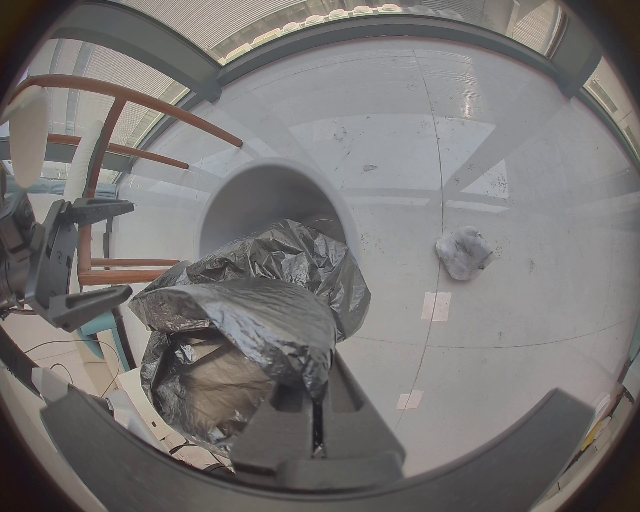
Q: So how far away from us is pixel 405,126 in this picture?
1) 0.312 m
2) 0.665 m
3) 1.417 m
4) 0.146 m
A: 1
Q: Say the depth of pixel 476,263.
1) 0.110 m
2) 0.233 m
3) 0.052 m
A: 2
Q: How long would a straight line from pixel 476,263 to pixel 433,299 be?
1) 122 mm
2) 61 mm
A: 1
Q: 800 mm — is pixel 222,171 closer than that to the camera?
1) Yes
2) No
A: 1
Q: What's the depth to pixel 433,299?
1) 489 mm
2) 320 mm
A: 2
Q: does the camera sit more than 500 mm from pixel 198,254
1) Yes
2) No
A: 2
